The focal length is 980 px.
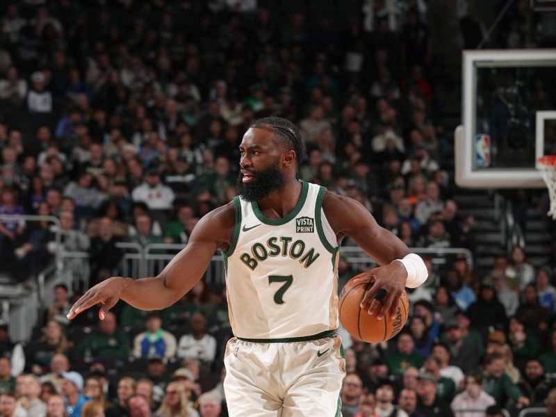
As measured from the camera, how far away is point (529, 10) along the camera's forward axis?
1090 cm

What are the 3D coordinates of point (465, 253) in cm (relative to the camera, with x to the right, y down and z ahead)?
(249, 59, 1300)

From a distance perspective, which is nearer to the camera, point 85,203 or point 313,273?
point 313,273

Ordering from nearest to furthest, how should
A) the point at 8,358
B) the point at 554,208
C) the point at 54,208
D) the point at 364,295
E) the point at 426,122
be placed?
the point at 364,295 < the point at 554,208 < the point at 8,358 < the point at 54,208 < the point at 426,122

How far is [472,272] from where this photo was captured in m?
12.6

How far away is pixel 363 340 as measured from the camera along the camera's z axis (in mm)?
4996

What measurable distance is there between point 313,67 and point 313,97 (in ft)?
4.11

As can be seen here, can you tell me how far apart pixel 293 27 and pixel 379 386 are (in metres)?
9.34

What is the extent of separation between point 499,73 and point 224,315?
4.43 meters

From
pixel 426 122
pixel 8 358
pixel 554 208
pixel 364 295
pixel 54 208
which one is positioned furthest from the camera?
pixel 426 122

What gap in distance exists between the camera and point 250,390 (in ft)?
16.5

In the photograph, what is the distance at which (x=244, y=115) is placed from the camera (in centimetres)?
1526

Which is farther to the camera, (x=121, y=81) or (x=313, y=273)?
(x=121, y=81)

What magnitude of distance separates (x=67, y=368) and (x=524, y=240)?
7.29 m

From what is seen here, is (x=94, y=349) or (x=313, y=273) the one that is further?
(x=94, y=349)

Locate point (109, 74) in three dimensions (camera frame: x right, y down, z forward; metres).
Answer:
(-2.72, -2.17, 15.87)

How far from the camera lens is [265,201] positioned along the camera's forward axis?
5273 mm

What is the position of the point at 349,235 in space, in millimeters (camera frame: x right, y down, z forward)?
(384, 144, 5301)

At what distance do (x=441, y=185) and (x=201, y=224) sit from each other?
9.61m

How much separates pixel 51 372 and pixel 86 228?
2.61 meters

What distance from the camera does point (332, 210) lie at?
207 inches

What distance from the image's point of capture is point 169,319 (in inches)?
473

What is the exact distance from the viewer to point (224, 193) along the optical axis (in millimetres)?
13531
